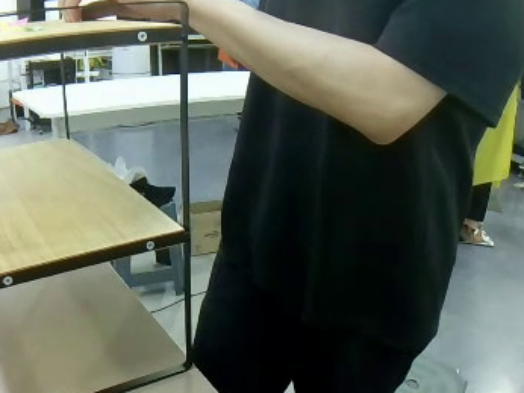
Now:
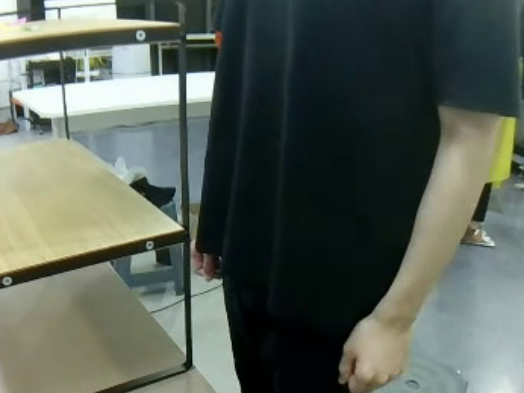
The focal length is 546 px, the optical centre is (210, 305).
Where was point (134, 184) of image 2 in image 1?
[134, 184]
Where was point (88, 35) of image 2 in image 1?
[90, 36]
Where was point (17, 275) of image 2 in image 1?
[17, 275]
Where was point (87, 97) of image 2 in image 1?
[87, 98]
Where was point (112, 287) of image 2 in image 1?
[113, 287]
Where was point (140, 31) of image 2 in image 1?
[141, 31]
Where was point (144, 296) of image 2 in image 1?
[144, 296]
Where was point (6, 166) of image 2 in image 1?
[7, 166]
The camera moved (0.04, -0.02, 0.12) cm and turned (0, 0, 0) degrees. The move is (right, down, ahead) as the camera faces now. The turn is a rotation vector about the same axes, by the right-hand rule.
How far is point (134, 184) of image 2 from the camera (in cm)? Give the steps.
In image 1: (134, 184)
Lens distortion: small
Corrected for the turn = (134, 184) rotated by (0, 0, 0) degrees = (134, 184)
Disparity in x = 134 − 134 = 0 px, too small to triangulate
Estimated depth ≈ 223.7 cm
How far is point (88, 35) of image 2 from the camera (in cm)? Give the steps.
In image 1: (90, 36)
Lens distortion: too large to triangulate
Estimated depth ≈ 35.5 cm
